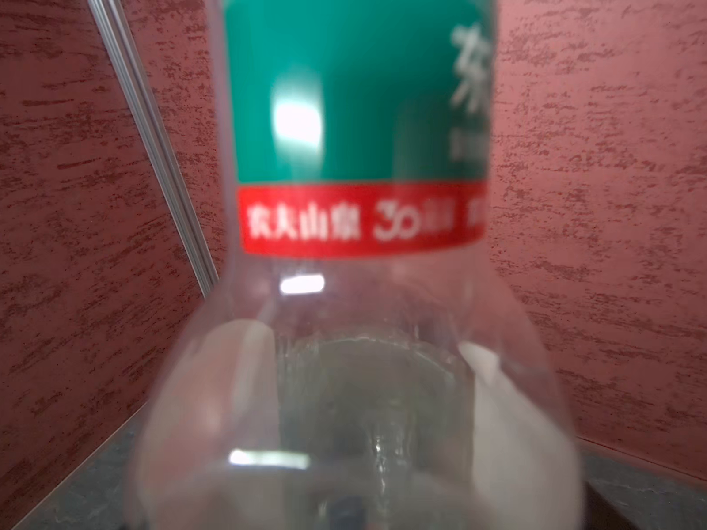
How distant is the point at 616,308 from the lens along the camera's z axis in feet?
1.289

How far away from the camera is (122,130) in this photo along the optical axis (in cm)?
57.8

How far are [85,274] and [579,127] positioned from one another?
31.35 inches

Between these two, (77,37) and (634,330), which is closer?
(634,330)

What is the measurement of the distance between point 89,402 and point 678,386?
100.9 centimetres

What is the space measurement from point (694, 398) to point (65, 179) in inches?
40.55

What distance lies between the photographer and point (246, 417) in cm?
12.3

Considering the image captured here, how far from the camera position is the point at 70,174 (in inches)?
20.77

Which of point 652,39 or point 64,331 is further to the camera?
point 64,331

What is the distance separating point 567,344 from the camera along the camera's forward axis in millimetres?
452

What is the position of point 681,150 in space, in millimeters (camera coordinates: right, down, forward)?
(340, -111, 285)

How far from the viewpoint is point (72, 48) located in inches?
19.59

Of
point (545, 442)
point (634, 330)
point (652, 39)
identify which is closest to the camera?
point (545, 442)

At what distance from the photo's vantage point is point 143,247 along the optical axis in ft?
2.144

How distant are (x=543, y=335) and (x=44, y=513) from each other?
847 mm

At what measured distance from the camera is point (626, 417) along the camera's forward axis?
0.473m

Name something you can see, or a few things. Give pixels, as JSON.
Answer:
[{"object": "bottle", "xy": [355, 322]}]

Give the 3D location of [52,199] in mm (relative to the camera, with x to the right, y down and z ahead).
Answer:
(-487, -100, 513)
